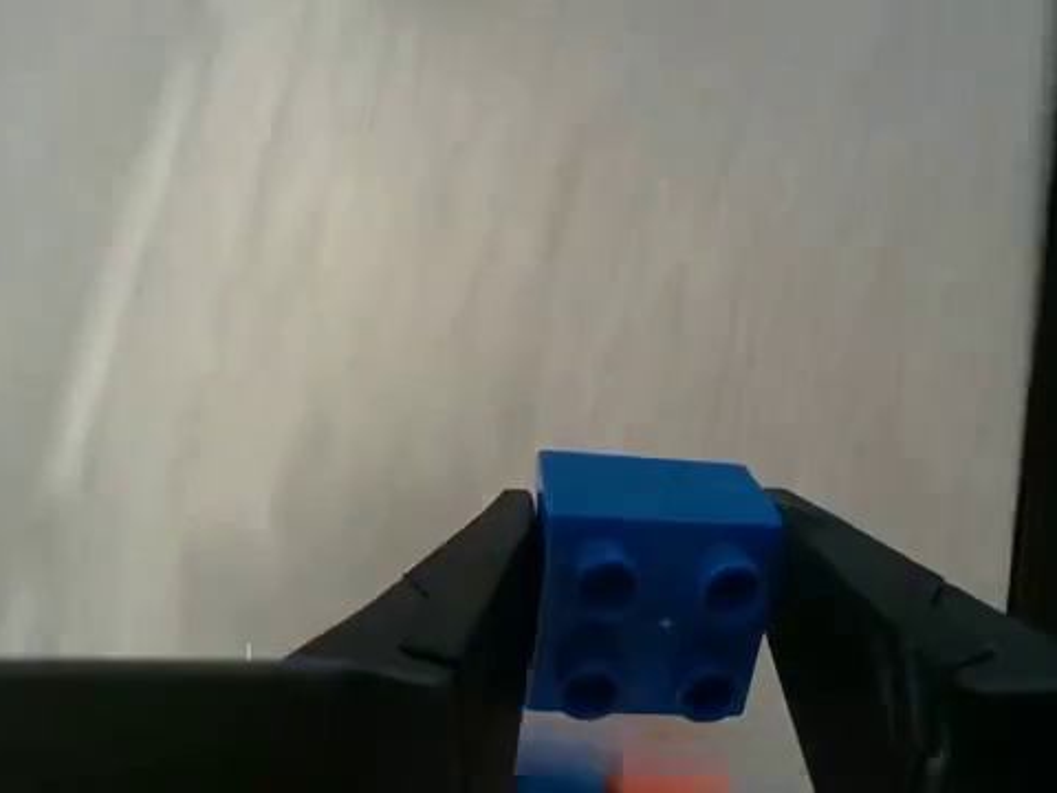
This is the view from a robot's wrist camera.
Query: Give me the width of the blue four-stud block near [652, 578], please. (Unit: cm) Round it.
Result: I'd put it at 3 cm.
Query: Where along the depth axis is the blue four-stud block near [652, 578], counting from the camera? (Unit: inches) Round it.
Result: 3 in.
